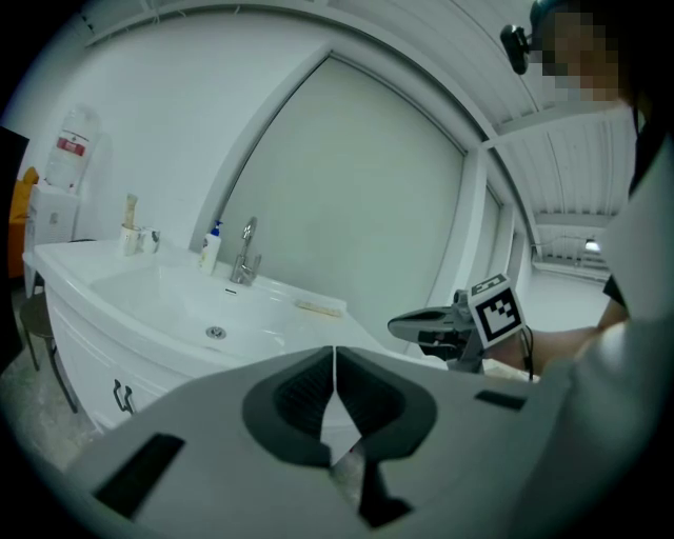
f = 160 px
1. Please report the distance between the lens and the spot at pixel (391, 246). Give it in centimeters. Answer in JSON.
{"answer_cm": 102.5}
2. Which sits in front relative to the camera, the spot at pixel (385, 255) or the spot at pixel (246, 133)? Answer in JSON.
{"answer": "spot at pixel (246, 133)"}
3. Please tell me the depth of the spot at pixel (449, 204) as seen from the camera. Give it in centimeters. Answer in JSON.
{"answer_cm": 118.2}
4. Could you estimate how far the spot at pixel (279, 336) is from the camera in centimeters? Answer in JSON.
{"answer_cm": 55.1}
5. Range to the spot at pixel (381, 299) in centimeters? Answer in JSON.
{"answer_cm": 105.6}
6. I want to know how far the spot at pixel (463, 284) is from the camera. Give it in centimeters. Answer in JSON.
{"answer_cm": 112.6}
